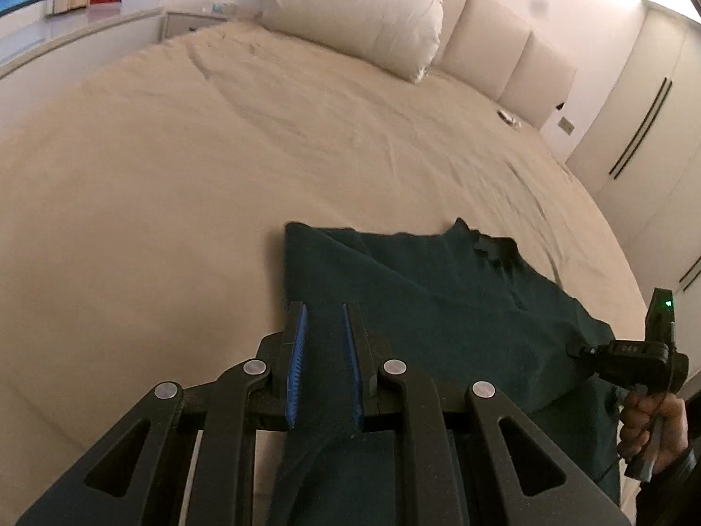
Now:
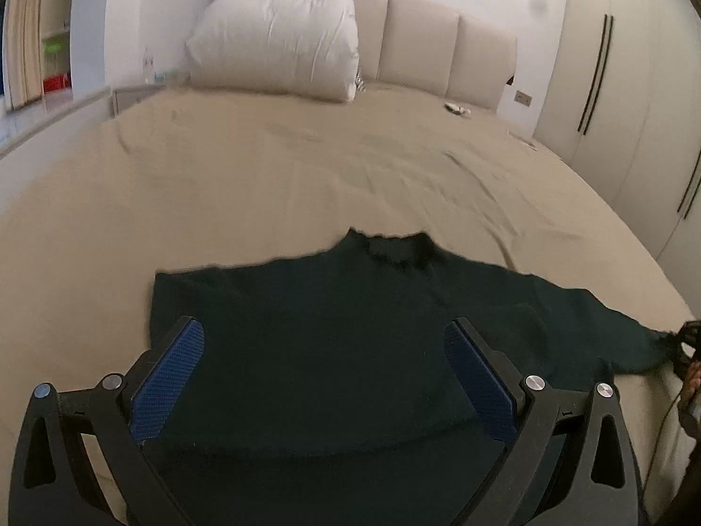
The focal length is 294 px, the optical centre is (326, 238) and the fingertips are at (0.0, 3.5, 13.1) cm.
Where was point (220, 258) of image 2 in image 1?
[343, 216]
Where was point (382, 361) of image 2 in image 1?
[492, 353]
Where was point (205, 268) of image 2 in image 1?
[343, 228]
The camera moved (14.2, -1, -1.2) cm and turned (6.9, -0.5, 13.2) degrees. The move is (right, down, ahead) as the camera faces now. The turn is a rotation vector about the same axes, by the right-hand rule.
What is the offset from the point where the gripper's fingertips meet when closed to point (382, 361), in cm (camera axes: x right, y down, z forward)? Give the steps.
Same point in image 1: (492, 353)
Lens distortion: too large to triangulate
Depth ≈ 23.9 cm
Right of the camera ≈ 5.0 cm
Down from the camera ≈ 10.8 cm
Offset = (right, down, depth) − fingertips = (5.0, 10.8, 23.9) − (0.0, 3.5, 13.1) = (5.0, 7.3, 10.8) cm
Would closing now pinch that exact spot? no
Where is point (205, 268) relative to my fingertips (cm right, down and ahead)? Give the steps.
Same point in image 1: (343, 228)
Lens distortion: small
Without the rotation = (343, 228) rotated by (-6.9, 0.5, -13.2) degrees = (347, 259)
Parallax in x = 347 − 205 = 142 px
Pixels from centre = 347 − 326 = 21 px
Depth = (focal length × move right − pixels from centre × move ahead) / parallax = (294 × 14.2 − 21 × (-1.2)) / 142 = (4174.8 − (-25.2)) / 142 = 4200 / 142 = 29.6 cm
Right of the camera ≈ -12.9 cm
Down from the camera ≈ 3.2 cm
Offset = (right, down, depth) − fingertips = (-12.9, 3.2, 29.6) − (0.0, 3.5, 13.1) = (-12.9, -0.3, 16.5) cm
Would closing now pinch that exact spot? no
